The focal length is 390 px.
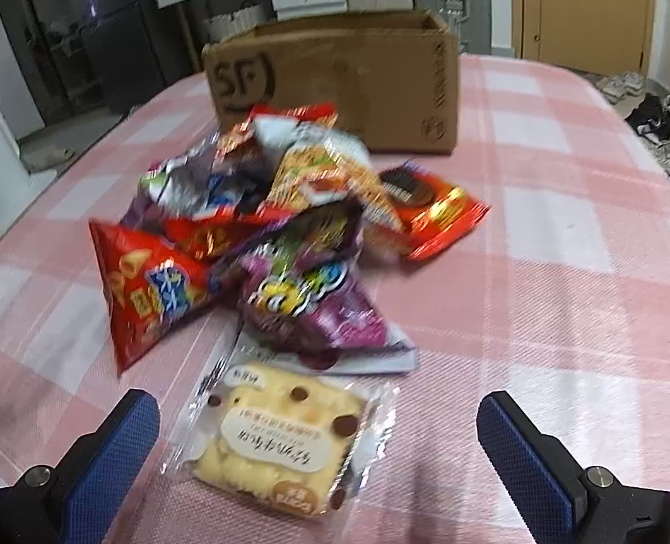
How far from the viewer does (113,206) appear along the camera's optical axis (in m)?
0.370

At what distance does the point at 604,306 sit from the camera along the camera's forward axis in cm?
20.2

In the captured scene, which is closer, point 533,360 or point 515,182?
point 533,360

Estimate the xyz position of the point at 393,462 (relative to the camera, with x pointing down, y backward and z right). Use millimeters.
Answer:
(87, -162, 28)

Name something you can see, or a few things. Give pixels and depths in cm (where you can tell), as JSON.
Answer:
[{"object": "red chip bag", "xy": [155, 287], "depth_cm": 19.6}, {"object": "purple bag", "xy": [313, 293], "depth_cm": 17.3}, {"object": "clear-wrapped cookie packet", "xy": [281, 444]}, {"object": "box", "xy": [338, 79], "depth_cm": 30.6}]

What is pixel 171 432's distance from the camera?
18.2 centimetres

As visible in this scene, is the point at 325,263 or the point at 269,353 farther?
the point at 269,353

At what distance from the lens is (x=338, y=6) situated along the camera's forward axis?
1.793 metres

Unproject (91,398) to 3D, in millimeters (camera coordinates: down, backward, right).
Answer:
(80, -202, -155)

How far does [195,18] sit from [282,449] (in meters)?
2.727

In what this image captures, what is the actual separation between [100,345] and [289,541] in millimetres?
185

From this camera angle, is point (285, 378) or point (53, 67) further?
point (53, 67)

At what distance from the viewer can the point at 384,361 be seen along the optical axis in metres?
0.190

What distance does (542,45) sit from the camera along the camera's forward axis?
2063 mm

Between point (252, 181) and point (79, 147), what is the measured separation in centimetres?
262.2

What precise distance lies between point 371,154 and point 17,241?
43.8 cm

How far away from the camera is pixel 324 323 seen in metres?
0.174

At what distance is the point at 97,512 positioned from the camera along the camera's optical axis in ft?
0.200
